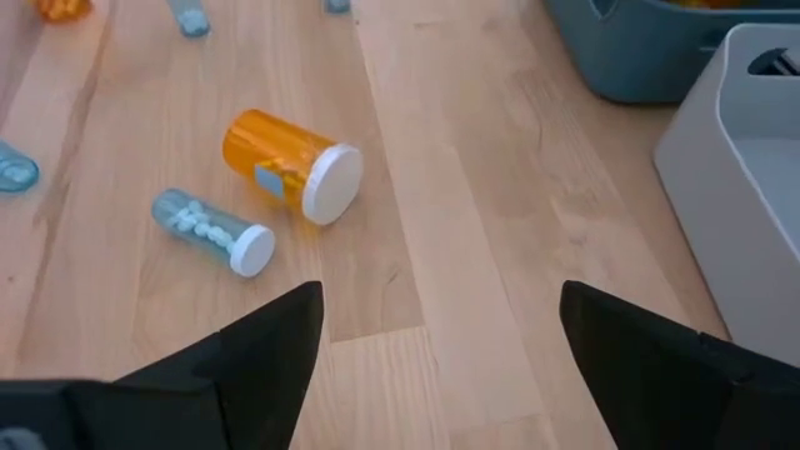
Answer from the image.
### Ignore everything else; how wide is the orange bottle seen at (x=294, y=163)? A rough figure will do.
About 4 cm.

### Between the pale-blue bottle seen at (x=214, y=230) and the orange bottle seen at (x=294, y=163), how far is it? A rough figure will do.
Estimated: 5 cm.

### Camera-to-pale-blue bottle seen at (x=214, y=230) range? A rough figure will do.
20 cm from the camera.

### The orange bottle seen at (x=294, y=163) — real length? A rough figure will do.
About 8 cm, I think.

